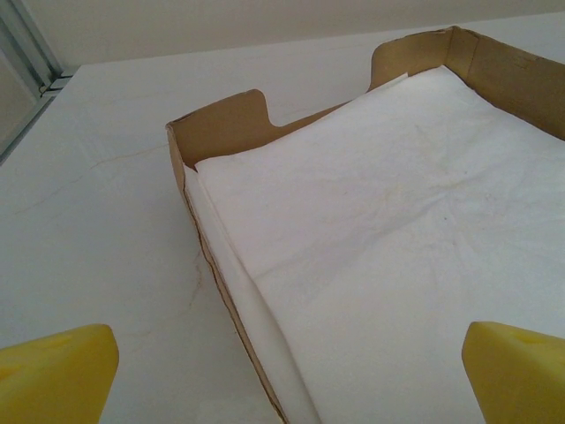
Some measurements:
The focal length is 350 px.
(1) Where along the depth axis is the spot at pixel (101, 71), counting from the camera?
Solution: Estimated at 0.382 meters.
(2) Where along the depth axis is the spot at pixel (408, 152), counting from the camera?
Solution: Estimated at 0.202 meters.
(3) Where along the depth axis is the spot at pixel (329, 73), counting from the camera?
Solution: Estimated at 0.326 meters.
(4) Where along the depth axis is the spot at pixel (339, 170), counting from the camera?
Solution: Estimated at 0.197 meters.
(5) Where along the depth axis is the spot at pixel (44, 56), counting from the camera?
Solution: Estimated at 0.418 meters.
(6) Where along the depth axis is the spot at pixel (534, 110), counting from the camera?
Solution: Estimated at 0.209 meters.
